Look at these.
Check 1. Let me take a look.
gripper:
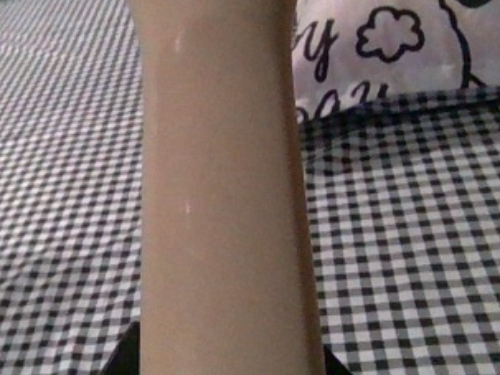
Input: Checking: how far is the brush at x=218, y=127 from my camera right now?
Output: Maybe 3.7 inches.
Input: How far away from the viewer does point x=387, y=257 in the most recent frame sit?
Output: The depth is 25.3 inches.
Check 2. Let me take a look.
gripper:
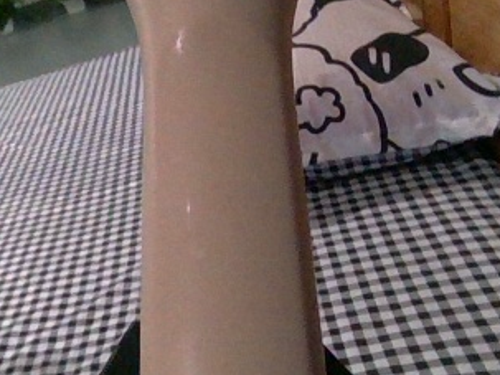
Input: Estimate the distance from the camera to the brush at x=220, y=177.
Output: 3.5 inches.
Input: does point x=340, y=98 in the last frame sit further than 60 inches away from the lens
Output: nope
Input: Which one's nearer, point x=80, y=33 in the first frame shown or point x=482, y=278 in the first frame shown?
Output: Should be point x=482, y=278 in the first frame shown.
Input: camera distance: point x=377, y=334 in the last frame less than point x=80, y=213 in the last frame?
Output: yep
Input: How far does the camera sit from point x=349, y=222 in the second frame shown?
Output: 31.9 inches, roughly.
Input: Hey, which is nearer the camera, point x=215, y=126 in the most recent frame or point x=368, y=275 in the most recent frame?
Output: It's point x=215, y=126 in the most recent frame.
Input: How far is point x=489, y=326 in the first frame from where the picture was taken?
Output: 22.0 inches.
